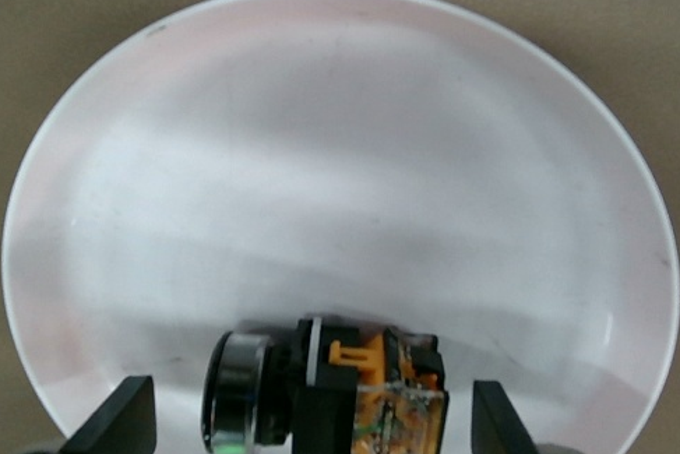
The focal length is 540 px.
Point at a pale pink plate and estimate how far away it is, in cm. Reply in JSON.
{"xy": [324, 138], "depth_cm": 14.7}
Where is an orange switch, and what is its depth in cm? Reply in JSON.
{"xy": [330, 405], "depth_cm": 14.5}
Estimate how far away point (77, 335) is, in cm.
16.7
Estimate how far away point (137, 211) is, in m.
0.157
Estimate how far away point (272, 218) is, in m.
0.157
